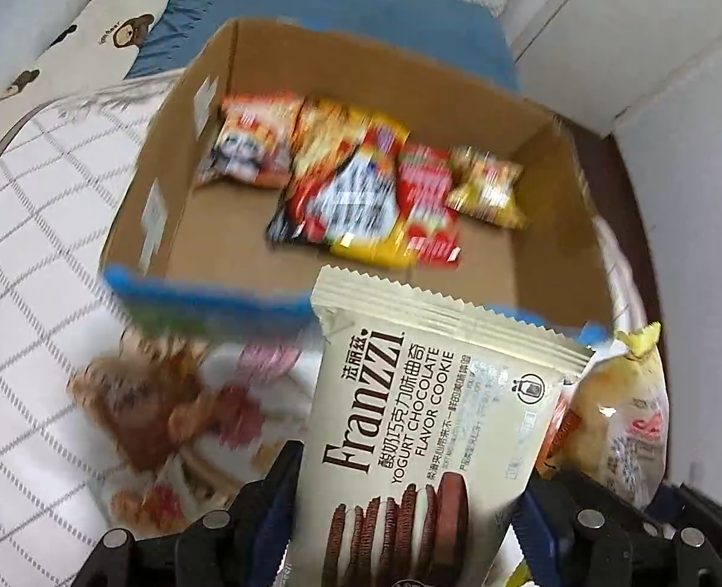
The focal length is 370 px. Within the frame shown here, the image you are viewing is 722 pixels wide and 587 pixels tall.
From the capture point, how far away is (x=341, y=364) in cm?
8.7

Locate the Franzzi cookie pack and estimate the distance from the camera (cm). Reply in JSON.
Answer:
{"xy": [423, 447], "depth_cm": 8.6}

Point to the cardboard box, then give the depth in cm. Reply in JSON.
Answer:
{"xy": [567, 277], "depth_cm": 27.2}

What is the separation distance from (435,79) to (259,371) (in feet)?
0.99

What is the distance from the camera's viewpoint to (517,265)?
1.082 feet

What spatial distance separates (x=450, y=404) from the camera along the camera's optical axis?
0.282ft

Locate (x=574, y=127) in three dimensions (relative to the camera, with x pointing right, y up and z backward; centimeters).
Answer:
(130.1, 111.4, -189.1)

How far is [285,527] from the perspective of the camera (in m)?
0.08

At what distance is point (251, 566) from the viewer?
61 mm

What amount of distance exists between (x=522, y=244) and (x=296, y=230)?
20.9 centimetres

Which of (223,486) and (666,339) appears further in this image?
(666,339)

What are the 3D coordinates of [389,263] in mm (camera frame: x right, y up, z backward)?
(23, 24, -297)

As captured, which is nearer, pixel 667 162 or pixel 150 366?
pixel 150 366

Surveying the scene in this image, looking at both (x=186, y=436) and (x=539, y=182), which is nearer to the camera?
(x=186, y=436)

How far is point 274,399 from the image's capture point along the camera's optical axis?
0.819ft

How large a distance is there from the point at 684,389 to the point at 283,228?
196.7 centimetres

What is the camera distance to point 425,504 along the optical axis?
0.08m

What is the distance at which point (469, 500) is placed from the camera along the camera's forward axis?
82mm

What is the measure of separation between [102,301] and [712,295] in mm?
2086
